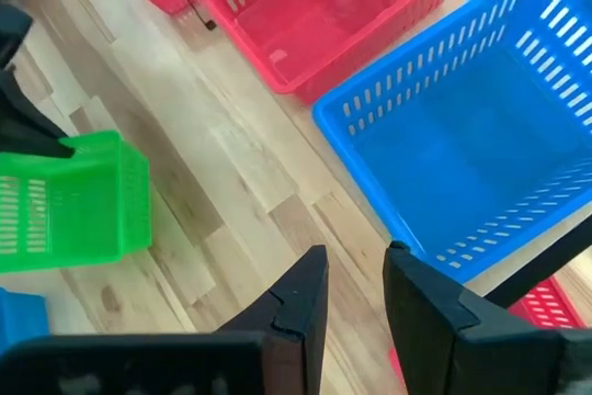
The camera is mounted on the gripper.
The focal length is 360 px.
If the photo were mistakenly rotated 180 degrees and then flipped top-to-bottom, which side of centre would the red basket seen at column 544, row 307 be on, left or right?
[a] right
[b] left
[b] left
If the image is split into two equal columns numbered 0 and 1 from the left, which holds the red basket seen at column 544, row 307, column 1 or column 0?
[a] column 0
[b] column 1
[b] column 1
